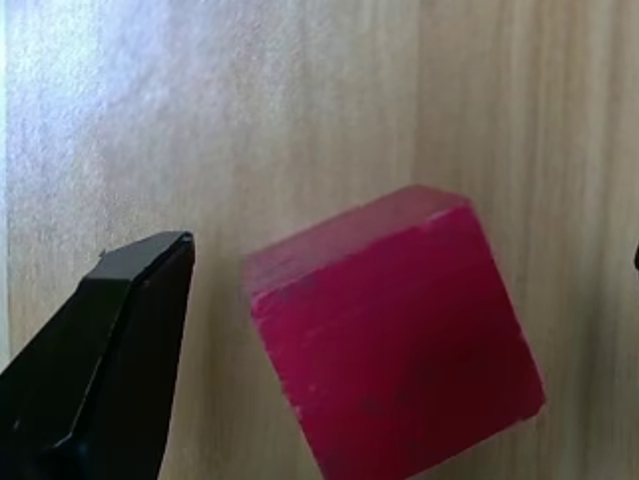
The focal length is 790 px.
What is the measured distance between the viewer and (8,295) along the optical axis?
0.512ft

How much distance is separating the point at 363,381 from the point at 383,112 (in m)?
0.064

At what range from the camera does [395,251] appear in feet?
0.375

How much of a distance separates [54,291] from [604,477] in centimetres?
12.5

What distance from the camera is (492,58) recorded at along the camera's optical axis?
0.161 meters

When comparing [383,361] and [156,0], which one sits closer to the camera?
[383,361]

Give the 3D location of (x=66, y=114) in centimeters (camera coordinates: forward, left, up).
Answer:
(15.3, 4.9, 2.4)

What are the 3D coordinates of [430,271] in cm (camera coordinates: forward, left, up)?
(11.5, -1.6, -0.5)

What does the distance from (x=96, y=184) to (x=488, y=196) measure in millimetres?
80

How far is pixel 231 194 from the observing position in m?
0.158

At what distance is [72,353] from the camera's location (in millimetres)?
90

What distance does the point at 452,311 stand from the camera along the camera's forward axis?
116mm

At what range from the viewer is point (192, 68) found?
0.506ft

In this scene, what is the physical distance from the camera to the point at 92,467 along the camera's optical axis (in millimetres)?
82

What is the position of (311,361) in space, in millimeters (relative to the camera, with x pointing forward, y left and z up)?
(115, 1, -18)

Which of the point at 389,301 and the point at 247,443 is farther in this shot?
the point at 247,443

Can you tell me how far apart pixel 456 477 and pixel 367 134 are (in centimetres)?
7.7

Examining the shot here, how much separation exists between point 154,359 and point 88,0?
7.8 centimetres

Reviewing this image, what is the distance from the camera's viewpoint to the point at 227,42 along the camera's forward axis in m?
0.154

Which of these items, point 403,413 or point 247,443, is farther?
point 247,443

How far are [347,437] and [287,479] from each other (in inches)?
2.17
